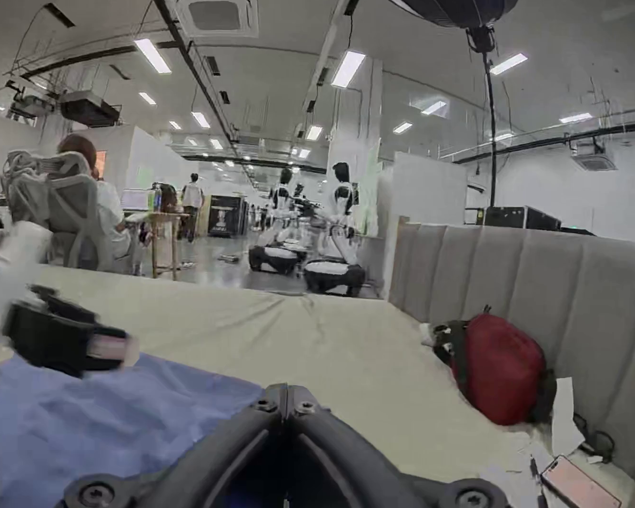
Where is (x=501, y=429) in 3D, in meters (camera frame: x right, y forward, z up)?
(0.327, 0.334, -0.292)

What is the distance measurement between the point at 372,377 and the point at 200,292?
65.6 centimetres

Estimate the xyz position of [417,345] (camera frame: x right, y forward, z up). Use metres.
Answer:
(0.271, 0.672, -0.242)

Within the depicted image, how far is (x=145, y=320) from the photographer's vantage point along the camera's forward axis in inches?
22.57

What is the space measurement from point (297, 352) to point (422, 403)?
0.940ft

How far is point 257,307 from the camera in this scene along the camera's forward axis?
0.818m

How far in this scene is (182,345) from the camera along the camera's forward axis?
506 millimetres

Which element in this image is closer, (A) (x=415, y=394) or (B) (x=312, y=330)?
(A) (x=415, y=394)

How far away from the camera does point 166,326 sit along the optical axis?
1.877 ft

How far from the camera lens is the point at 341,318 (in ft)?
2.733

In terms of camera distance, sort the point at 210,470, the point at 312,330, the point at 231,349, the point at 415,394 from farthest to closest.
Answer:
the point at 312,330
the point at 231,349
the point at 415,394
the point at 210,470

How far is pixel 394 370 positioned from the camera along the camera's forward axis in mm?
537

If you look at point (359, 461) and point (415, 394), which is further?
point (415, 394)

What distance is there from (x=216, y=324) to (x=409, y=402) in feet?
1.592

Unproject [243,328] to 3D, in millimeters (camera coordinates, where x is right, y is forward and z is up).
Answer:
(-187, 651, -188)

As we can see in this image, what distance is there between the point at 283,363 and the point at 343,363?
0.424 ft

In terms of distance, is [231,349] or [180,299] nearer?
[231,349]

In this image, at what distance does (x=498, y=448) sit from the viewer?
0.290 meters

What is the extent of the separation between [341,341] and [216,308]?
1.247 ft

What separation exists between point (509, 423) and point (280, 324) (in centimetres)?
59.2

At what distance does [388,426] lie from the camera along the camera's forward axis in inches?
13.95

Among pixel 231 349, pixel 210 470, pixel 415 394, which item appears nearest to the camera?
pixel 210 470

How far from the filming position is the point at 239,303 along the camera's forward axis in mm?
836
